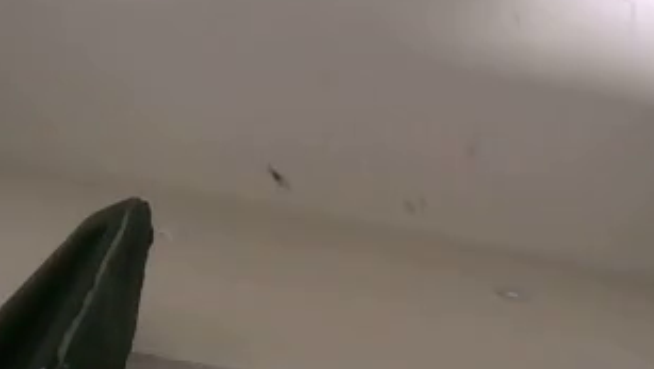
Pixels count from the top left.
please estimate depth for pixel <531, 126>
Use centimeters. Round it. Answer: approx. 25cm
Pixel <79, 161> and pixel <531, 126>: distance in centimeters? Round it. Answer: approx. 16cm
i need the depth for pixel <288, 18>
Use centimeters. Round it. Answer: approx. 25cm
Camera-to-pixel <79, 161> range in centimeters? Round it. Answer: approx. 26cm
